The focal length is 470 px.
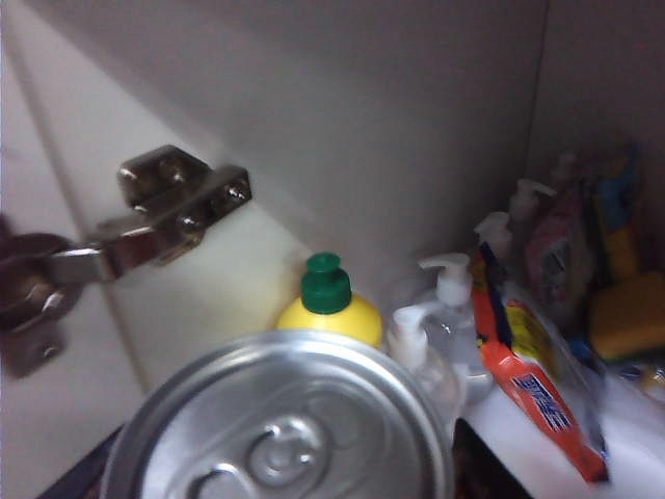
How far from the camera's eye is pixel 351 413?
9.6cm

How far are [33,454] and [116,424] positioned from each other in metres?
0.03

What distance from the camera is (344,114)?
0.29 meters

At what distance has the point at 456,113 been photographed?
0.42 m

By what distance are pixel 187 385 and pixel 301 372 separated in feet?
0.08

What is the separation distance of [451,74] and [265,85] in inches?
8.43

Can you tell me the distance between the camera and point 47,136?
161 millimetres

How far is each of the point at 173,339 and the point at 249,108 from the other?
11.7cm

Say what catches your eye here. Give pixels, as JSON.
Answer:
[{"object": "shelf stand clear pump bottles", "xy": [442, 323]}]

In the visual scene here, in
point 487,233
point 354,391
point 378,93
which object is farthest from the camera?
point 487,233

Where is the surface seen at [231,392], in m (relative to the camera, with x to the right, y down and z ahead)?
(-0.022, 0.029, 0.097)

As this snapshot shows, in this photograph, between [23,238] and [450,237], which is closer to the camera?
[23,238]

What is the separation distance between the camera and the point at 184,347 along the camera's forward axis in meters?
0.23

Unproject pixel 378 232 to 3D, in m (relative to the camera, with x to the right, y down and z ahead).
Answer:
(0.031, -0.012, 0.360)

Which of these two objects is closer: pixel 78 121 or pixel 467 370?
pixel 78 121

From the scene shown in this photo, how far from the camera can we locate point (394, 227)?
0.38 m

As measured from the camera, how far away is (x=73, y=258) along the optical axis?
168 mm

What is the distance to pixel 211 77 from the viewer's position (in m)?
0.21
